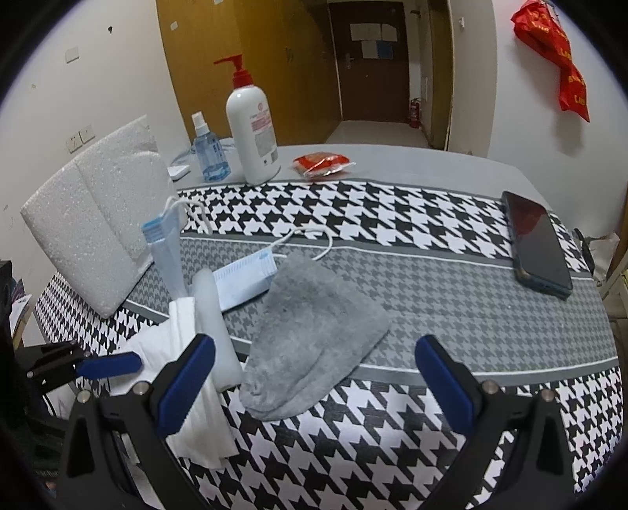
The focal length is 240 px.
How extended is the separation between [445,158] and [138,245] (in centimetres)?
47.4

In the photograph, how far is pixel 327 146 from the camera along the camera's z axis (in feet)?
1.354

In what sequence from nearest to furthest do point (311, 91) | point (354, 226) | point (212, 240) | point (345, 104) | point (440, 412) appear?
point (440, 412), point (354, 226), point (212, 240), point (311, 91), point (345, 104)

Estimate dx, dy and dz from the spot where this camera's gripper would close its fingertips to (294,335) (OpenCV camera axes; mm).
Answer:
(-13, 3, 5)

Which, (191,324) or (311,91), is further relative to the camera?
(311,91)

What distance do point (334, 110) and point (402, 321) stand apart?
3432 millimetres

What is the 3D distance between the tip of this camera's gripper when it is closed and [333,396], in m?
0.045

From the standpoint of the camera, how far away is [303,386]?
0.426 feet

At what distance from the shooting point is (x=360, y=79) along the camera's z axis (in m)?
2.698

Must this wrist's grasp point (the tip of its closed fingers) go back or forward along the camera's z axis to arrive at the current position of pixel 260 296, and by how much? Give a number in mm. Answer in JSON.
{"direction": "forward", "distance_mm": 64}

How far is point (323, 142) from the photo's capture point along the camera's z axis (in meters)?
2.505

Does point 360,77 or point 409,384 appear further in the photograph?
point 360,77

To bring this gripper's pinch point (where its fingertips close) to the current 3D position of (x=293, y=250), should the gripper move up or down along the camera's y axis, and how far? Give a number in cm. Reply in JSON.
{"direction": "up", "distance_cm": 5.2}

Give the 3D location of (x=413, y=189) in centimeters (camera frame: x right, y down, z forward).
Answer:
(12.7, -9.9, 27.7)

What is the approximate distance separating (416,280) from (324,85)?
2985mm

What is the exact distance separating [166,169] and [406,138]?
9.874 feet

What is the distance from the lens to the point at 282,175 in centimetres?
34.5

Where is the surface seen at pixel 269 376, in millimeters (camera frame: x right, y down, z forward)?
(-26, 62, 126)

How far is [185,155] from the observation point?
135.5 centimetres

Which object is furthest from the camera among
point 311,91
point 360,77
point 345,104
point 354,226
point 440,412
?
point 345,104

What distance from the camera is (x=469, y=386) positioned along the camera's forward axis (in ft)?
0.211

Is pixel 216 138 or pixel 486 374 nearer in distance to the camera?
pixel 486 374

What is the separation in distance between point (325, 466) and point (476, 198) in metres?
0.329

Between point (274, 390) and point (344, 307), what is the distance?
65 mm

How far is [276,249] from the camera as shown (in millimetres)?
231

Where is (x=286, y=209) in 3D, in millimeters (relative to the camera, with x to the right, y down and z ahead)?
(-33, -67, 277)

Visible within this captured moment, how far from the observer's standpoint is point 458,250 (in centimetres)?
19.8
